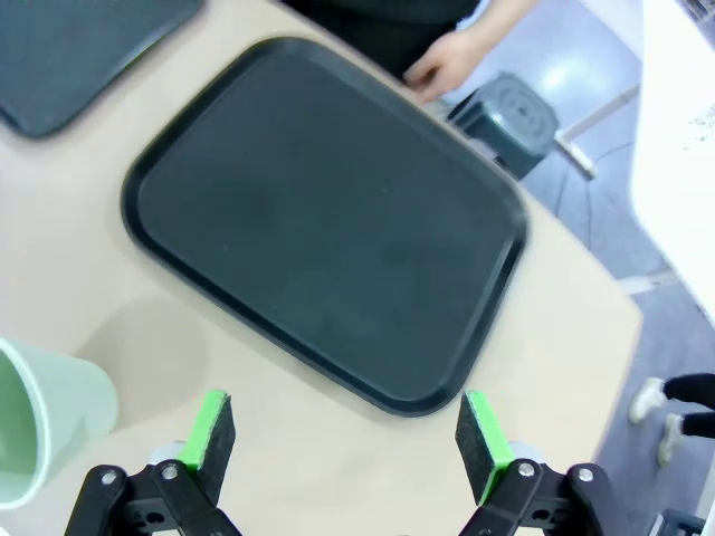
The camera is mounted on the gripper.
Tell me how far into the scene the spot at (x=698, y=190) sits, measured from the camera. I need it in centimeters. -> It's about 59.6cm away.
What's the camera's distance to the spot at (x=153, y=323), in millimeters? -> I'd say 297mm.
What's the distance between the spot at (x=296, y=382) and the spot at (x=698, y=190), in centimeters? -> About 83.2cm, straight-line.
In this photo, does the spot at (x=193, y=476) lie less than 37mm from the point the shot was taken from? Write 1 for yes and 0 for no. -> 0
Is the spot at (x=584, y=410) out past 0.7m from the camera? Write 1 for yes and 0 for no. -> 0
